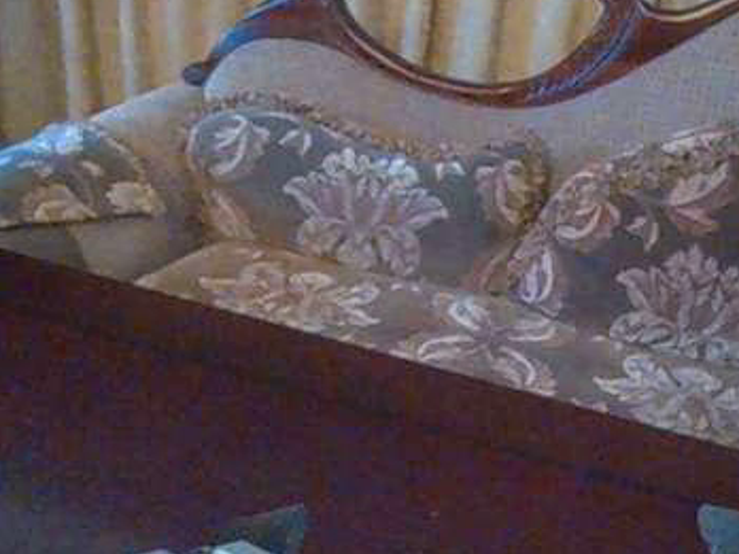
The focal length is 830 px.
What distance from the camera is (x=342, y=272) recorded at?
62.69 inches

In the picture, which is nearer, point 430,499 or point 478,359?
point 430,499

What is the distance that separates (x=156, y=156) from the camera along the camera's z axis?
1655mm

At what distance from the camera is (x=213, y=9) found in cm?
249.3

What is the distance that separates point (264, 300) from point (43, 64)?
64.37 inches

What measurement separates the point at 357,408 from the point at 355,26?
53.82 inches

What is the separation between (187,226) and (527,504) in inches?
50.23

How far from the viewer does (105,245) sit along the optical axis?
1490 millimetres

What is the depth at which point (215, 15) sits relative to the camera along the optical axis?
2.495 meters

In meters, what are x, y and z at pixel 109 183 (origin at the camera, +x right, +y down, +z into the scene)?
(-0.451, -0.161, 1.529)

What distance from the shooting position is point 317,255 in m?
1.644

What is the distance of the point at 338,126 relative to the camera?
1.655 meters

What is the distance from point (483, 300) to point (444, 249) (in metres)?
0.124

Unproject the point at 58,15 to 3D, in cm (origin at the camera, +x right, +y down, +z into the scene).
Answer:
(-90.2, -76.2, 259.6)

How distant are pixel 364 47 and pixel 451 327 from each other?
0.693 meters

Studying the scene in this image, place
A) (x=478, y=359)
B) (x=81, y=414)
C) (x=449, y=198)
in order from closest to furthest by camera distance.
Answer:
(x=81, y=414), (x=478, y=359), (x=449, y=198)

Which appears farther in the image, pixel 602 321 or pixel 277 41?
pixel 277 41

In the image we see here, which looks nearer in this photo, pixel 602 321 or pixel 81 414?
pixel 81 414

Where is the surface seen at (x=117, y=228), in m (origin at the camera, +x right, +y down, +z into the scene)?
(-0.434, -0.082, 1.515)

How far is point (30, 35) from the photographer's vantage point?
2.696 meters

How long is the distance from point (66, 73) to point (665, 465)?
2489 mm

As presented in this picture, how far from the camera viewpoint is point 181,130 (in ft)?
5.668

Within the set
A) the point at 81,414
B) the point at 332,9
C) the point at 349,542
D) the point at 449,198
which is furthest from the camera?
the point at 332,9
